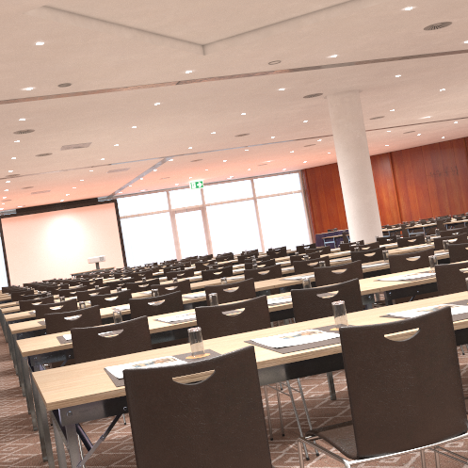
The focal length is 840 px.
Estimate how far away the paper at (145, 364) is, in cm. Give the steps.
Endpoints: (109, 374), (182, 360)
True size ≈ 29.8 cm
Apparent size = √((182 - 109)² + (374 - 360)²) = 74 px
Depth = focal length · true size / apparent size = 840 · 29.8 / 74 = 338.3 cm
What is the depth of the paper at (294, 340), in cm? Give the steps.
Endpoints: (255, 344), (337, 332)
True size ≈ 34.6 cm
Apparent size = √((337 - 255)² + (344 - 332)²) = 83 px
Depth = focal length · true size / apparent size = 840 · 34.6 / 83 = 350.2 cm
